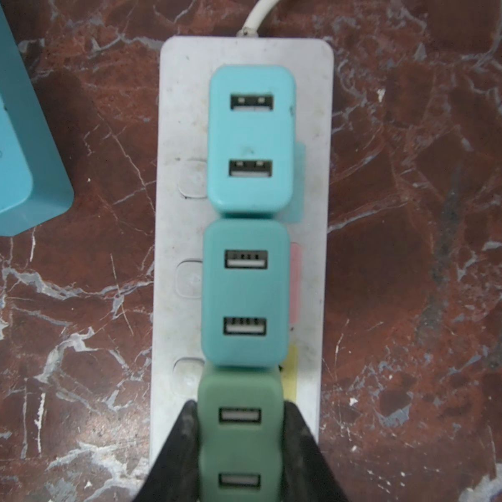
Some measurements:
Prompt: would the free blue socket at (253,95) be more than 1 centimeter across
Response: Yes.

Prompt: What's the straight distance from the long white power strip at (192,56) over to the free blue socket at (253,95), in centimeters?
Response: 6.4 centimeters.

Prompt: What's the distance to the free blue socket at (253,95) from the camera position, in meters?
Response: 0.082 meters.

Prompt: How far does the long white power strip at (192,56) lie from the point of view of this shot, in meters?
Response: 0.127 meters.

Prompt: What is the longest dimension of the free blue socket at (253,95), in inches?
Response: 1.6 inches.

